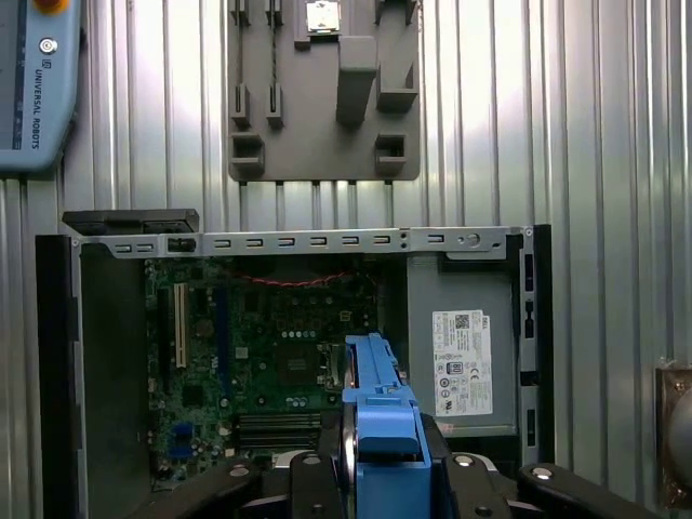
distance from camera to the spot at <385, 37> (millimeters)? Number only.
461
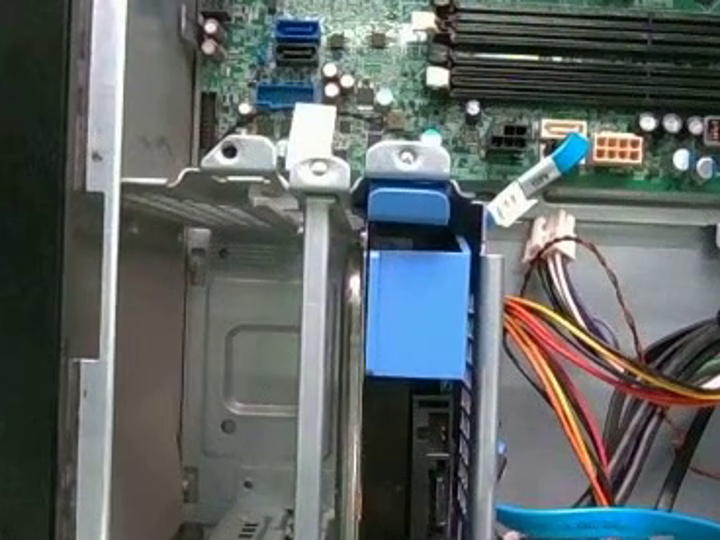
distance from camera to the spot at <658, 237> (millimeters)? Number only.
309
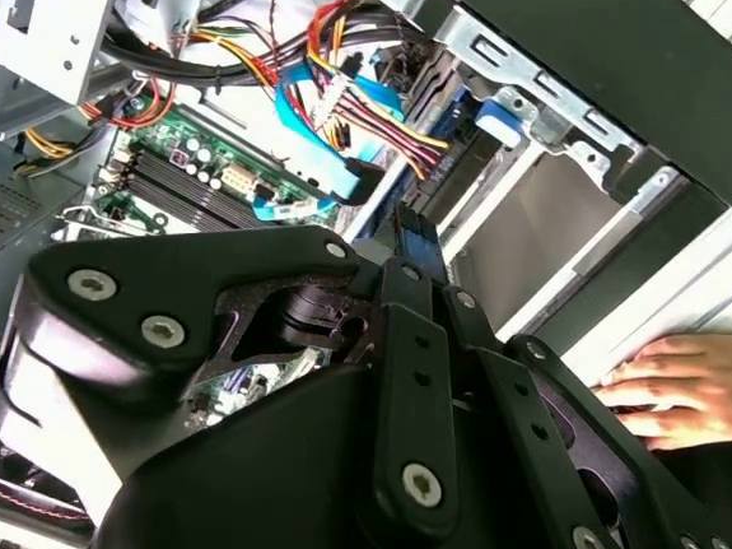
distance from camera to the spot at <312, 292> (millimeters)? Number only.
112
